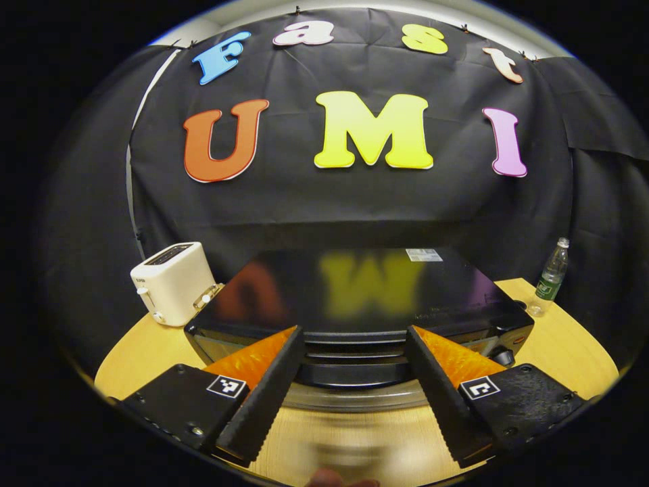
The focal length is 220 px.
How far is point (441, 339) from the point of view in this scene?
102mm

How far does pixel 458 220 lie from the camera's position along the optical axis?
0.54m

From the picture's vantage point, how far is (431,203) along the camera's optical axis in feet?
1.77

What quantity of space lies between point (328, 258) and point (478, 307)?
18.3cm

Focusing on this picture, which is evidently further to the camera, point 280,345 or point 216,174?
point 216,174

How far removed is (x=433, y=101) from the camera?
0.46m

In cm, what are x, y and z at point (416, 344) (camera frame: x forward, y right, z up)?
(10.5, 5.1, -6.7)

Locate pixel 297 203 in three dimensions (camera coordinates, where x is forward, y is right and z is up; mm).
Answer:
(581, -75, 122)

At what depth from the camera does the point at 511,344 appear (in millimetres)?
117

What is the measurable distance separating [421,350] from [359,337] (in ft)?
0.16

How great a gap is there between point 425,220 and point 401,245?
0.347 ft

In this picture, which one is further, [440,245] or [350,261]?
[440,245]

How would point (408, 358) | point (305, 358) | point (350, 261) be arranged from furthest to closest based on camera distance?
point (350, 261)
point (305, 358)
point (408, 358)

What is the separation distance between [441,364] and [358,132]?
622mm

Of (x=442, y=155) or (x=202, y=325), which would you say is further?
(x=442, y=155)

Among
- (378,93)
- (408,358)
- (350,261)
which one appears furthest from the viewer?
(378,93)

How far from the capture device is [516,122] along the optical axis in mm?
386

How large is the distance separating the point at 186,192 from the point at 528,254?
1.21 meters

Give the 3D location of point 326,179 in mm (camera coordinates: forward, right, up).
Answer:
(565, 2, 197)

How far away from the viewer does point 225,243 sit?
2.006 ft

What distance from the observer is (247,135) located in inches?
21.48

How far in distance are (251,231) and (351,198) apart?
303 mm

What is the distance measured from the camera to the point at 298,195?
57.8 centimetres
